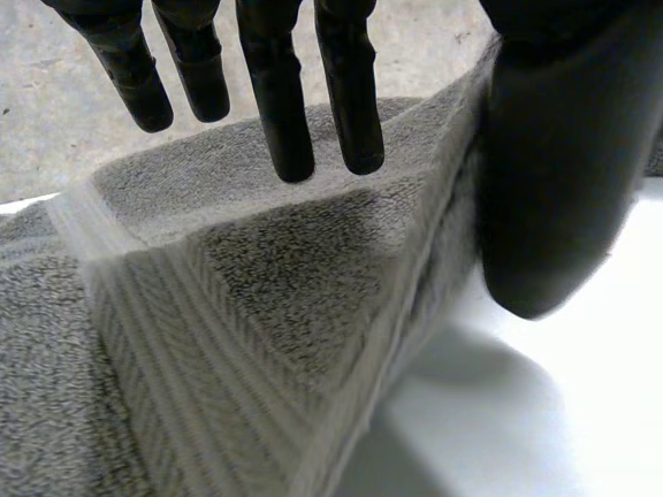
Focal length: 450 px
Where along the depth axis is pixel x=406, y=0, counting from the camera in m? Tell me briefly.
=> Approximately 0.652 meters.
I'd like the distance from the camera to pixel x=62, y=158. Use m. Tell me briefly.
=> It's 0.548 meters away.
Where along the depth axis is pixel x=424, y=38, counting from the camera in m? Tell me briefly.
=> It's about 0.679 meters away.
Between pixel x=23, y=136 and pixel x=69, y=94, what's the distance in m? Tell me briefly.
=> Best guess: 0.071 meters.
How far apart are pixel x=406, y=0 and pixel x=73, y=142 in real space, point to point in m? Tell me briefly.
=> Close to 0.492 meters.
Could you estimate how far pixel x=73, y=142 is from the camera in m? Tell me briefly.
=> Looks like 0.547 meters.
